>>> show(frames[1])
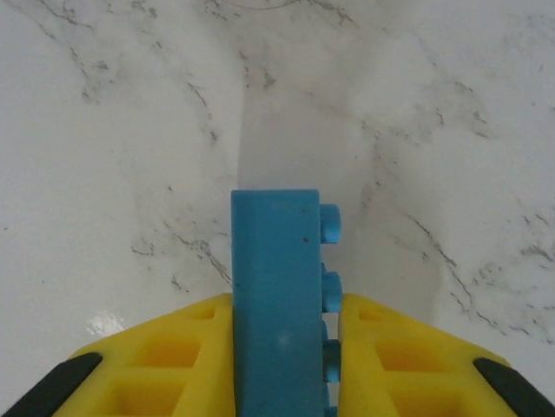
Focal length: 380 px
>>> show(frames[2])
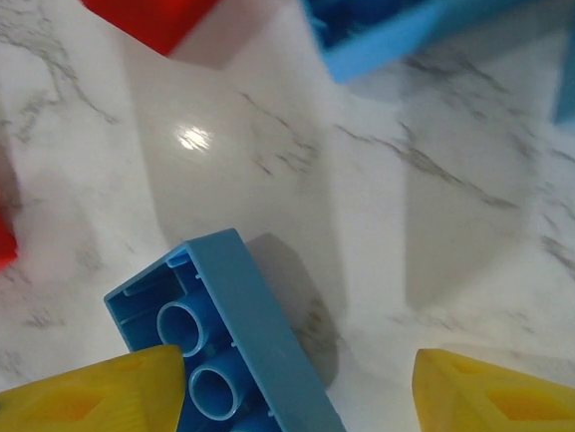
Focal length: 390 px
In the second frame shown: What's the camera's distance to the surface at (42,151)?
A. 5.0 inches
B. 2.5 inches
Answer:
A.
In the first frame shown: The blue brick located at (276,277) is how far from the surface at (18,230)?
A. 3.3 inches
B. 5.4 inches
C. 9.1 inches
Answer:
A.
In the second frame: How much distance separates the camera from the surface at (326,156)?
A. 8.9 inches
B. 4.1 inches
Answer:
B.
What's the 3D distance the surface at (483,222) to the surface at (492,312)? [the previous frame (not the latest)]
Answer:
1.1 inches
